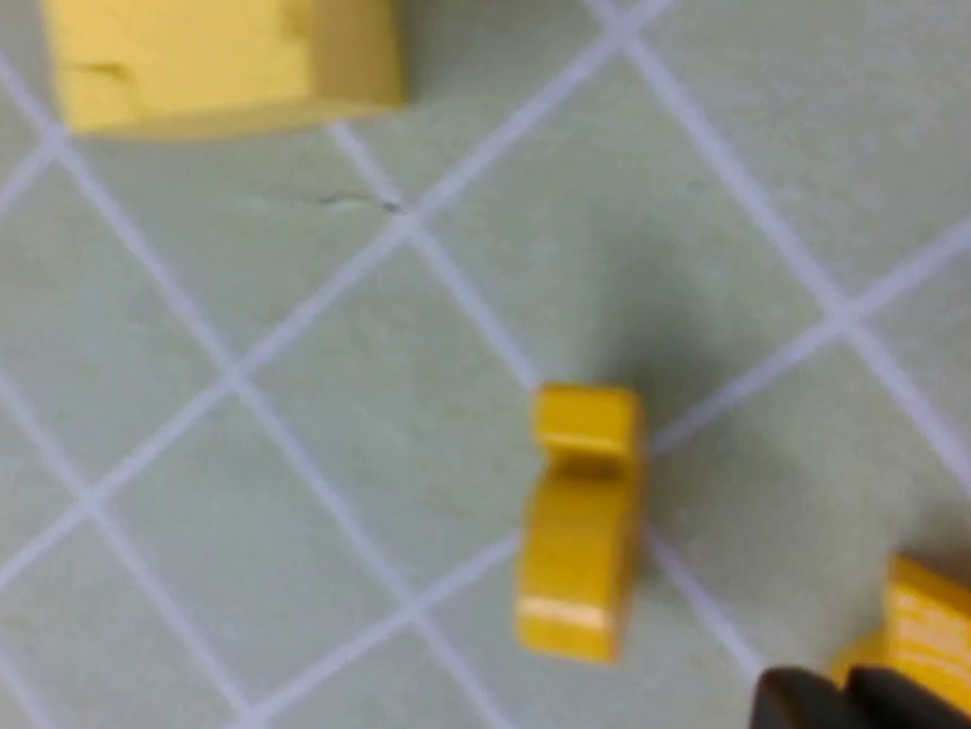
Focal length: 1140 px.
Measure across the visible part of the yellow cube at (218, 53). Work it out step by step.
Physical span ≈ 4.6 cm
Opposite edges: (52, 53), (396, 53)
Apparent span = 396 - 52 = 344 px
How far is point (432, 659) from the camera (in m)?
0.183
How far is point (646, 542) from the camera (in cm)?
16.6
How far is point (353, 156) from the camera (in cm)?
16.9
